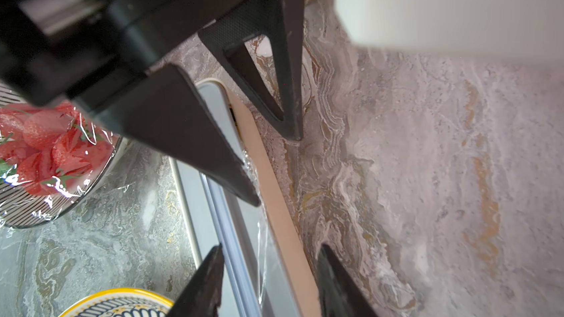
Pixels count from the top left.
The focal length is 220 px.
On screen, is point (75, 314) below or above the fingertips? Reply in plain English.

In the picture, point (75, 314) is below the fingertips.

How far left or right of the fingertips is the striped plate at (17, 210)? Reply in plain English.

219 mm left or so.

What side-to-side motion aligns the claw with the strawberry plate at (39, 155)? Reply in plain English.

About 202 mm left, I think.

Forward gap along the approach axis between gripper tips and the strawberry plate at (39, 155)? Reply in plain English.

102 mm or so.

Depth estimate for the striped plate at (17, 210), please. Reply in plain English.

Close to 195 mm.

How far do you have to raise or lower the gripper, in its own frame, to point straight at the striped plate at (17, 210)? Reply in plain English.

Move the gripper 57 mm down.

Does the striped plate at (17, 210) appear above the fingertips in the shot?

Yes.

